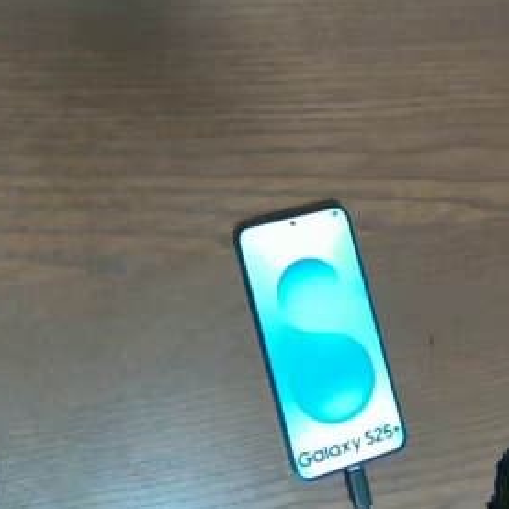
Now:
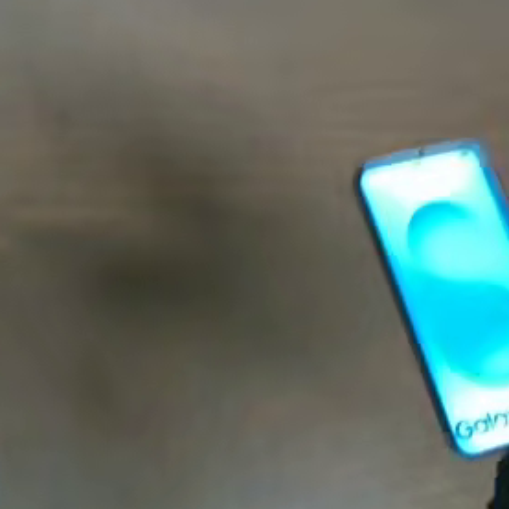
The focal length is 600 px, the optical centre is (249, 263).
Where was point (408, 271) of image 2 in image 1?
[273, 322]
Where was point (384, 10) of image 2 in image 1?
[281, 45]
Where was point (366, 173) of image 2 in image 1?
[247, 232]
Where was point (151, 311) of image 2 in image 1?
[45, 361]
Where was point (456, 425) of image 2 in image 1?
[299, 455]
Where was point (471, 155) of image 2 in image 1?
[341, 212]
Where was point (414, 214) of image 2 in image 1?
[285, 269]
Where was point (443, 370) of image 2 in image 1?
[293, 410]
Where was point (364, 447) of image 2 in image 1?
[224, 472]
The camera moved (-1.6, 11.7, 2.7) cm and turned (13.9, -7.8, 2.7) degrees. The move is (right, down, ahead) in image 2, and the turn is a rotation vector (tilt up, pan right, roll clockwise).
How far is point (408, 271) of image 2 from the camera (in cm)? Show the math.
Match in image 1: (273, 322)
Lens distortion: small
With the camera's turn undone = (273, 322) rotated by (-13.9, 7.8, -2.7) degrees = (366, 475)
Disparity in y = 475 − 271 = 204 px
Pixels from centre = 475 − 263 = 212 px
Depth = (focal length × move down − pixels from centre × move ahead) / disparity = (600 × 11.7 − 212 × 2.7) / 204 = (7020 − 572.4) / 204 = 6447.6 / 204 = 31.6 cm
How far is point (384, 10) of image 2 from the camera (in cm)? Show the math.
Match in image 1: (281, 45)
Lens distortion: small
With the camera's turn undone = (281, 45) rotated by (-13.9, 7.8, -2.7) degrees = (354, 194)
Disparity in y = 194 − 10 = 184 px
Pixels from centre = 194 − 263 = -69 px
Depth = (focal length × move down − pixels from centre × move ahead) / disparity = (600 × 11.7 − (-69) × 2.7) / 184 = (7020 − (-186.3)) / 184 = 7206.3 / 184 = 39.2 cm
